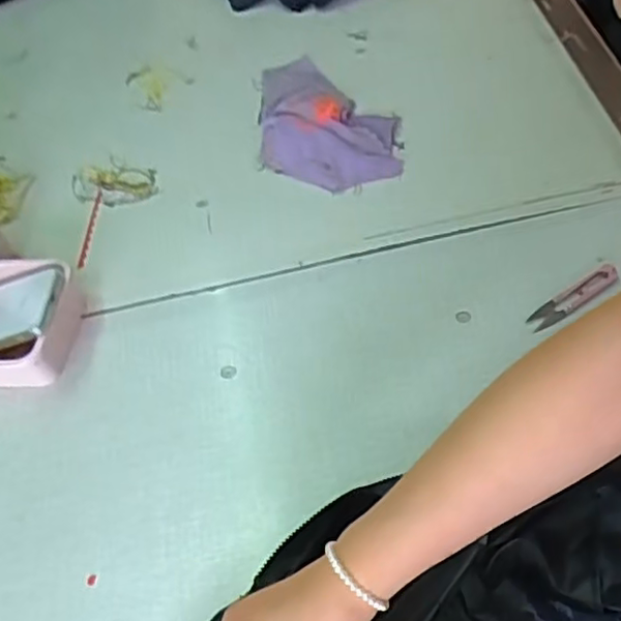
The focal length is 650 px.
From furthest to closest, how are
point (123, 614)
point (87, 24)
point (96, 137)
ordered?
point (87, 24) > point (96, 137) > point (123, 614)

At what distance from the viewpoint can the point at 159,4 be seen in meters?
1.07

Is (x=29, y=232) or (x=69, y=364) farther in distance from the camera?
(x=29, y=232)

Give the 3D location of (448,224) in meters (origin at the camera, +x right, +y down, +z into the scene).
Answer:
(0.146, -0.081, 0.690)

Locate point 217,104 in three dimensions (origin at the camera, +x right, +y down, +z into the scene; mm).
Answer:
(-95, -225, 902)

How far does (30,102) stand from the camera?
0.98 m

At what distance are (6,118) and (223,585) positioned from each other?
714 millimetres

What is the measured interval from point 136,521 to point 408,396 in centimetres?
24.8

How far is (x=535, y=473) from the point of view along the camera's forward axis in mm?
329

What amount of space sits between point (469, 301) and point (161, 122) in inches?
18.09

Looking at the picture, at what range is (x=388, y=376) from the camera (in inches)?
22.83

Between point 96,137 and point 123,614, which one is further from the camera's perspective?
point 96,137

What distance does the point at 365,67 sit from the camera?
937 mm

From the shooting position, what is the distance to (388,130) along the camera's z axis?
801mm

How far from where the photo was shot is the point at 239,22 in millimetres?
1006

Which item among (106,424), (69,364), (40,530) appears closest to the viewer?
(40,530)

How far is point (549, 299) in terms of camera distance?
60.2cm

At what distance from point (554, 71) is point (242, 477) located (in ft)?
2.22

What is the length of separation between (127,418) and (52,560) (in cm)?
13.6

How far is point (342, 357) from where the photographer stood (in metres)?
0.61

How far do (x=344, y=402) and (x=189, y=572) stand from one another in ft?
0.63

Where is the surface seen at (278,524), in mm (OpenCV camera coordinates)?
(-25, 173, 507)
